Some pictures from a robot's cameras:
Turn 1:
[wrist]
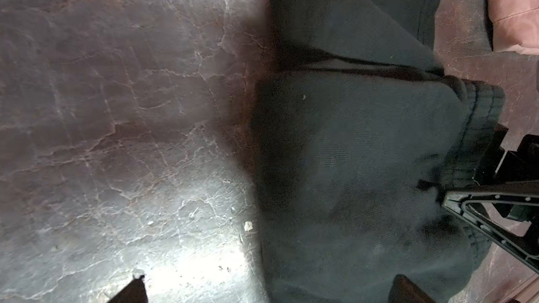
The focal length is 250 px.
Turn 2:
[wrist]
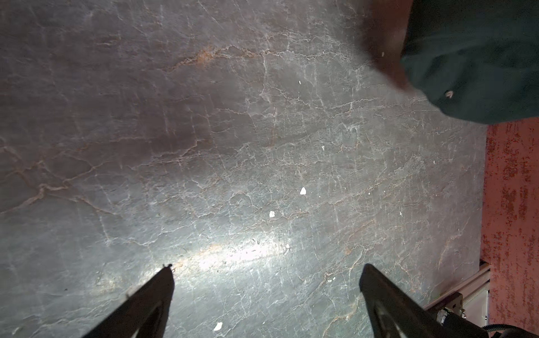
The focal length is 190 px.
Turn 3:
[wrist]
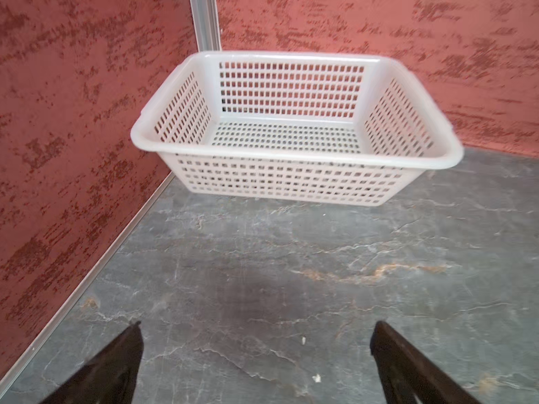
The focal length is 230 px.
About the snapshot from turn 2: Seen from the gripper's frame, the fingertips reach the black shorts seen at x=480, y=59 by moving 240 mm right, 94 mm up and 174 mm forward.
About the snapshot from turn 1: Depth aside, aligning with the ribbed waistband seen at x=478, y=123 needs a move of 172 mm right and 17 mm up.
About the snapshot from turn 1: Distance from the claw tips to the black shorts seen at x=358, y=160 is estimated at 96 mm.
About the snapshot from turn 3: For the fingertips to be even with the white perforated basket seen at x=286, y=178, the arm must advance 196 mm.
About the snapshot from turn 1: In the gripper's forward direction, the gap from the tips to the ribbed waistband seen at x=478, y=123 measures 123 mm.
